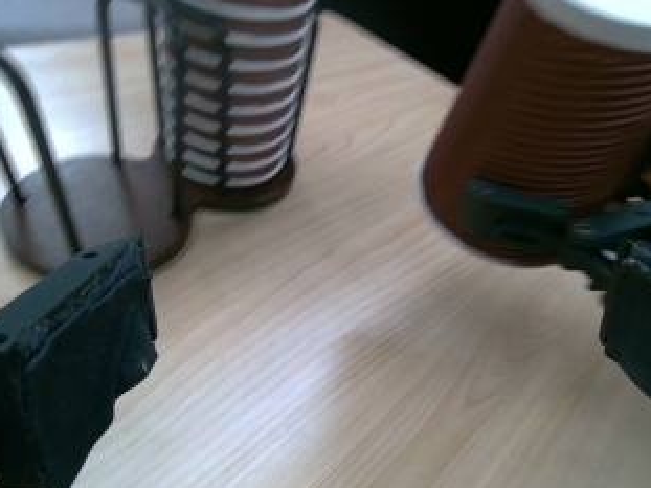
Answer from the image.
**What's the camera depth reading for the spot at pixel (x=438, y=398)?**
24.9 centimetres

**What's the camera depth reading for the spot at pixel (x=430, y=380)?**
25.7 centimetres

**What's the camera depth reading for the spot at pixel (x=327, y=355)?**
25.4 centimetres

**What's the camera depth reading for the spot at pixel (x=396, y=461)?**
22.0 centimetres

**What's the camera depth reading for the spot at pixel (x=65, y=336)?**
6.4 centimetres

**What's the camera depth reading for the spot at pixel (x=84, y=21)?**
170.9 centimetres

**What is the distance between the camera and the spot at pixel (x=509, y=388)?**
26.5 centimetres

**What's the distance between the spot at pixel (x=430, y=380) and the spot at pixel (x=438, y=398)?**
1.2 centimetres

